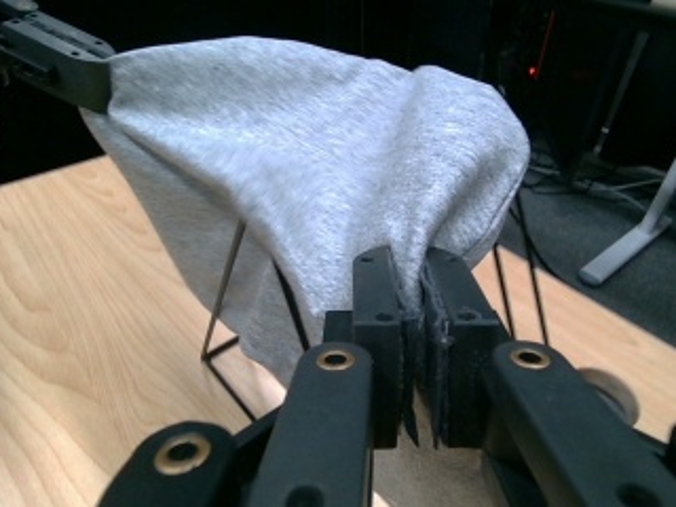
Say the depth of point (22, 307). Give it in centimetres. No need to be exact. approx. 37 centimetres
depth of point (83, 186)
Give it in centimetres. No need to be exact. approx. 51 centimetres
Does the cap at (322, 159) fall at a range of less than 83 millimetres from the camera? no
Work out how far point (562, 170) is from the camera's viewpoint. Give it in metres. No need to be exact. approx. 1.51 metres
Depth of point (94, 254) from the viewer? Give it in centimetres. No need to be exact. approx. 42 centimetres
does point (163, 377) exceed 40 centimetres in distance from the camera no
